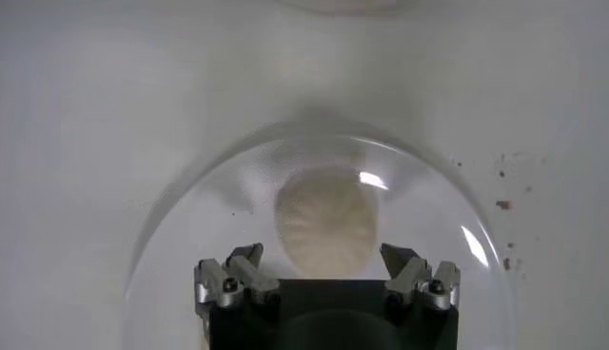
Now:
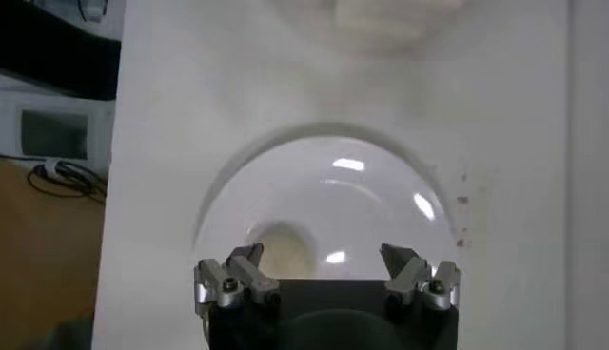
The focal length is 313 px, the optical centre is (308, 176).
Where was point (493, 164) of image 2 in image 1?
[538, 150]
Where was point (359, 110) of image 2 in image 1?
[346, 94]
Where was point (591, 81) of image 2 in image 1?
out of view
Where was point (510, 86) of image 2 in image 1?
[550, 40]
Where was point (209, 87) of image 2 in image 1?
[126, 81]
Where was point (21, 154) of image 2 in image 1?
out of view
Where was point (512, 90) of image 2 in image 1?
[553, 47]
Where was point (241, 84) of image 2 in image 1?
[172, 72]
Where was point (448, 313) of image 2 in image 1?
on the gripper
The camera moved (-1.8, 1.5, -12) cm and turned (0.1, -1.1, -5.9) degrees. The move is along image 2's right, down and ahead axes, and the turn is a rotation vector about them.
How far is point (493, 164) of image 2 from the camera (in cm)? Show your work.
In image 1: (538, 150)
Lens distortion: small
With the camera's turn undone = (538, 150) rotated by (-0.1, 1.1, 5.9) degrees = (549, 175)
Shift in x = 549 − 493 = 56 px
Pixels from centre = 549 − 308 = 241 px
Depth = (focal length × move right − pixels from centre × move ahead) / shift = (313 × (-1.8) − 241 × (-12)) / 56 = (-563.4 − (-2892)) / 56 = 2328.6 / 56 = 41.6 cm
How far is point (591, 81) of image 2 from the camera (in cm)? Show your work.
In image 1: out of view, so can't triangulate
Depth by eye ≈ 41.1 cm
